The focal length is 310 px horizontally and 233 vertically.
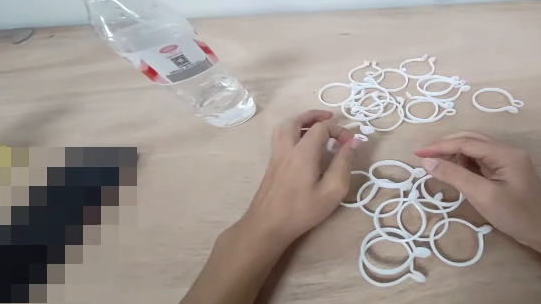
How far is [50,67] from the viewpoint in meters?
0.60

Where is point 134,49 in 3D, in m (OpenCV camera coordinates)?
(-0.104, -0.109, 0.280)

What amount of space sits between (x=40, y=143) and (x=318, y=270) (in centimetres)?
40.9

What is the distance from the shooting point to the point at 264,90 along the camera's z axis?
0.43m

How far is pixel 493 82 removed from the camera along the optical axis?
0.975ft

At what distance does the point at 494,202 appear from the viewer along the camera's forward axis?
18.8cm

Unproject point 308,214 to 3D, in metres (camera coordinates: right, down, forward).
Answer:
(0.030, 0.060, 0.252)

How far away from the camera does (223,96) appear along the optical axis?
0.39m

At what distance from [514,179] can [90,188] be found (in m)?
0.41

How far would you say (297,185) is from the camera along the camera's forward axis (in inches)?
10.00

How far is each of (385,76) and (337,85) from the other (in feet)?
0.21

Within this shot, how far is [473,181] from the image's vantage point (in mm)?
197

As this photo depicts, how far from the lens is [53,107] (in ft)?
1.77

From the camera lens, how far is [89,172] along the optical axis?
415mm

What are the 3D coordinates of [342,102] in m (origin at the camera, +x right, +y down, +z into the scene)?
(0.080, -0.075, 0.358)
